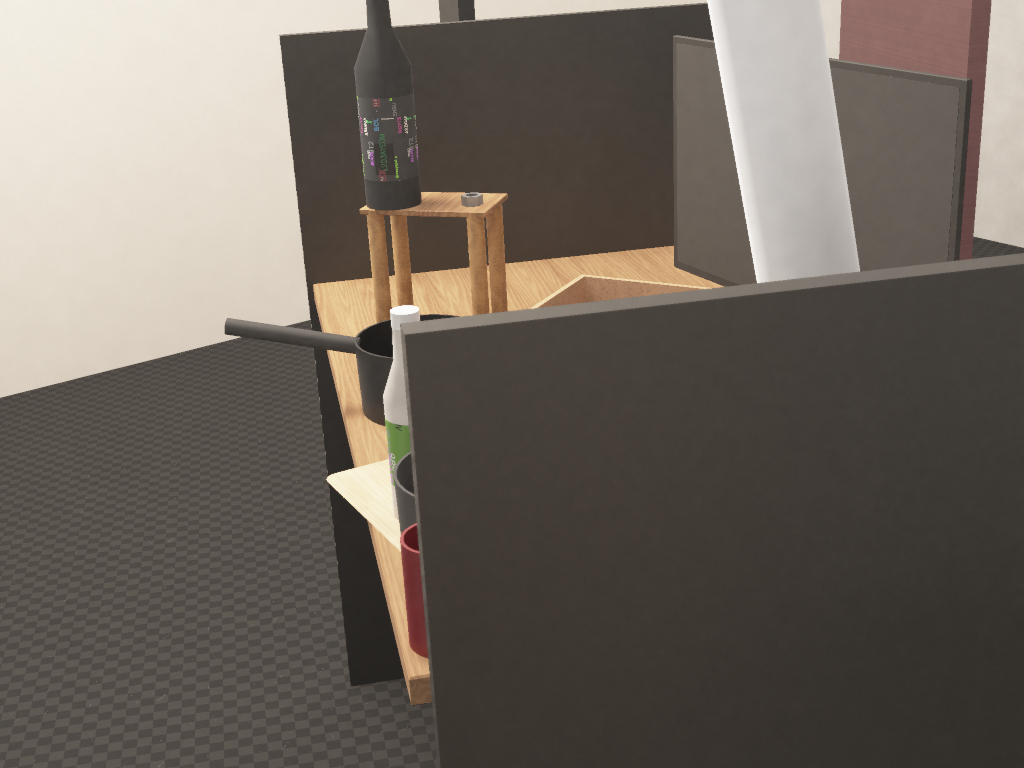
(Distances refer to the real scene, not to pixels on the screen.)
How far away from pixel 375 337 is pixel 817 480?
1.02 metres

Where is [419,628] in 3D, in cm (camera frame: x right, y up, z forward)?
(-8.2, -21.6, 119.8)

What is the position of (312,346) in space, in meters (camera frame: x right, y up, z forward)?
(-0.255, 0.048, 1.735)

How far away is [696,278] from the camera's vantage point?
87.16 inches

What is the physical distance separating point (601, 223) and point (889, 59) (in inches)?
52.79

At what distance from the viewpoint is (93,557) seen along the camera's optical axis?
312.1 centimetres

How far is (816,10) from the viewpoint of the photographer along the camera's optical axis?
1.02 meters

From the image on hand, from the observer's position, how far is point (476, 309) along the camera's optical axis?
184.9 centimetres

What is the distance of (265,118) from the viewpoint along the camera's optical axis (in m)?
4.36

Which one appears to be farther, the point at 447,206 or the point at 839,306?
the point at 447,206

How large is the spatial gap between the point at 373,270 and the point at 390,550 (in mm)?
582

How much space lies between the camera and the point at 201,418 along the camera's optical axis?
12.713 feet

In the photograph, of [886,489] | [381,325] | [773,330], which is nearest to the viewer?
[773,330]

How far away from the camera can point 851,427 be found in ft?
2.73

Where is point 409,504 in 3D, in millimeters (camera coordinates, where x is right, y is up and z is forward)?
(-99, -116, 1307)

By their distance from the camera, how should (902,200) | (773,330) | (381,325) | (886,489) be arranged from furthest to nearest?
(381,325)
(902,200)
(886,489)
(773,330)

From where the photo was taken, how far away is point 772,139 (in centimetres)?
103.9

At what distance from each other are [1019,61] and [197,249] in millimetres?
2960

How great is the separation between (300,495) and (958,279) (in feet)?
8.87

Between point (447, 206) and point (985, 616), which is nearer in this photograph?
point (985, 616)

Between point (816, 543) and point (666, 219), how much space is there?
157.6 centimetres

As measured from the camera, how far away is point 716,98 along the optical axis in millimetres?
1815
